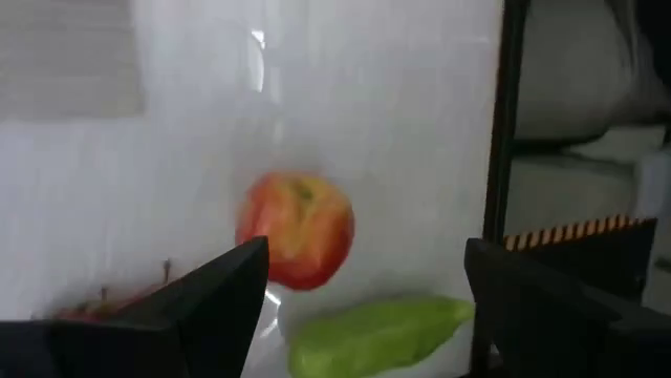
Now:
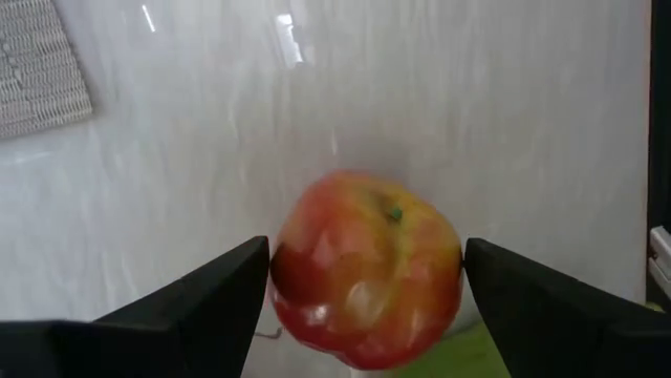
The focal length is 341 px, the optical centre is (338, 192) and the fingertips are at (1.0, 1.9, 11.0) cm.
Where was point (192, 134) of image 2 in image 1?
[196, 130]
